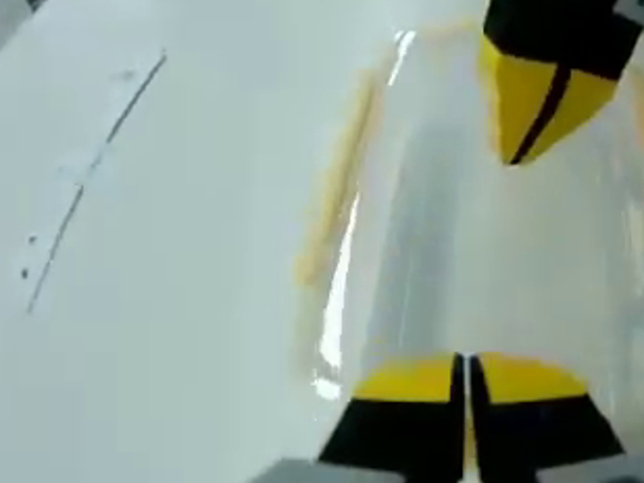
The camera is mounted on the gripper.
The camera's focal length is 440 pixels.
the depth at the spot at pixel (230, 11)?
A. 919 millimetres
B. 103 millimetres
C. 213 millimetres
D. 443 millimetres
D

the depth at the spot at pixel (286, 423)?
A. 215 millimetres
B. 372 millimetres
A

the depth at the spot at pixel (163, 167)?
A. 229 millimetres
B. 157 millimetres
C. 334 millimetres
C

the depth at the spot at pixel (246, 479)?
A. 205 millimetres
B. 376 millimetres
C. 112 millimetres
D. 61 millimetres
A

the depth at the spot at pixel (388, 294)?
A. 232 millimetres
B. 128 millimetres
A

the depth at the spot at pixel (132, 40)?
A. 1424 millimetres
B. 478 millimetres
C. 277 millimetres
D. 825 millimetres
B

